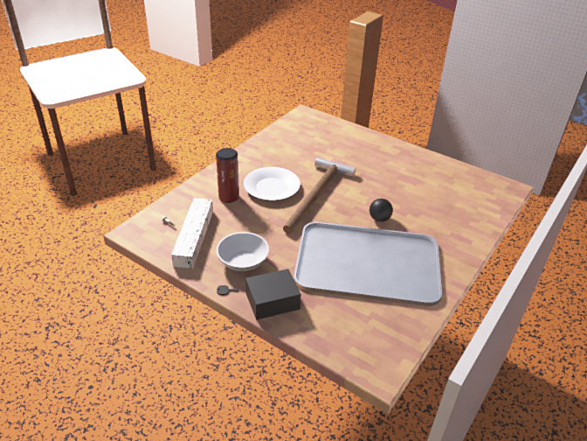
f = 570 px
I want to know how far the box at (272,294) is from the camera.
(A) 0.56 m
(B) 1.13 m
(B)
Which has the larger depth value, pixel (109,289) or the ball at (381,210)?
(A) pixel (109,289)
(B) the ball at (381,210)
(A)
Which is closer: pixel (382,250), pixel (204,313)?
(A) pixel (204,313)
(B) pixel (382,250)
(B)
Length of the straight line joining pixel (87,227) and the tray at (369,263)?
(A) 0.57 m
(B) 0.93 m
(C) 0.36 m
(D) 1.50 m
(D)
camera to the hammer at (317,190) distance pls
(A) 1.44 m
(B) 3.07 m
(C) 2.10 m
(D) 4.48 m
(A)
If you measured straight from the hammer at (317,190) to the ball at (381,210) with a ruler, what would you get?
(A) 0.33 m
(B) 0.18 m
(B)
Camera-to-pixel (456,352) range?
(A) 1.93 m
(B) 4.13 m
(A)
